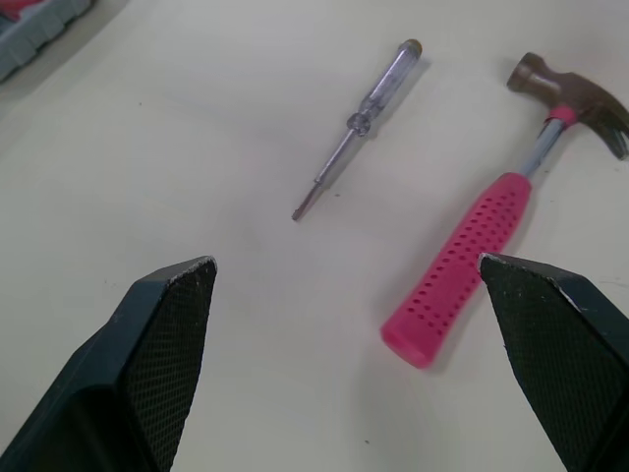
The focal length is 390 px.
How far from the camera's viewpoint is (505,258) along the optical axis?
9.4 cm

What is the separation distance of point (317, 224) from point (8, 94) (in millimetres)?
199

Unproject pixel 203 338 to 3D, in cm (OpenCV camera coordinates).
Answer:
(-2.7, 2.4, 9.0)

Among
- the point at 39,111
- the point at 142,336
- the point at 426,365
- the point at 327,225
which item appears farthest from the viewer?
the point at 39,111

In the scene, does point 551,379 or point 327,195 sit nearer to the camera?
point 551,379

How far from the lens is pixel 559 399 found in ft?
0.231

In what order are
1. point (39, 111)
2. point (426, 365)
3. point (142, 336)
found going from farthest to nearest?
point (39, 111), point (426, 365), point (142, 336)

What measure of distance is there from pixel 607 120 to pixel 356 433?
0.185 m

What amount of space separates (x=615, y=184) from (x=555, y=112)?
0.044 m

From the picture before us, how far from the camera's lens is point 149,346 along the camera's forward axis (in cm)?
6.3

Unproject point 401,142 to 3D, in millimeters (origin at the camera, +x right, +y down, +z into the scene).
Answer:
(42, -48, 197)

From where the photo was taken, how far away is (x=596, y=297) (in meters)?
0.069

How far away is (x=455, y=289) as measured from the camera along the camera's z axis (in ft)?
0.512

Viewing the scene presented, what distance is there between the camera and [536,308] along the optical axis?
0.254 ft

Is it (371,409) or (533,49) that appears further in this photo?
(533,49)

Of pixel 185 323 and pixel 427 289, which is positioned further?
pixel 427 289

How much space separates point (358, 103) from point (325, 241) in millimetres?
81

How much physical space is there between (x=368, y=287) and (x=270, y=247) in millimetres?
47

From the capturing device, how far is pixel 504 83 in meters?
0.210

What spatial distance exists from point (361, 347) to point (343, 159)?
0.092 metres

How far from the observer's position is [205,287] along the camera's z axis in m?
0.093

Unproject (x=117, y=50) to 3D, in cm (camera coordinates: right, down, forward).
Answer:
(-12.3, -11.4, 23.3)

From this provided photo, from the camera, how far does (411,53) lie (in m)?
0.217
